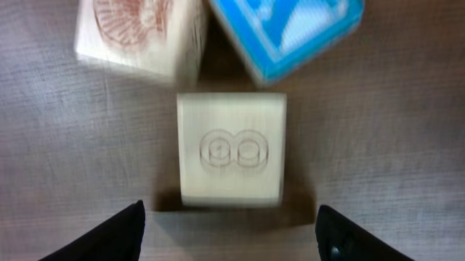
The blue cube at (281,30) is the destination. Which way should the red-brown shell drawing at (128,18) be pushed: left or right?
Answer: Right.
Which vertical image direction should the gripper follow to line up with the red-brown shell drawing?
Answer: Up.
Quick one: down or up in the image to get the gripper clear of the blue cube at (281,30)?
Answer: Down.
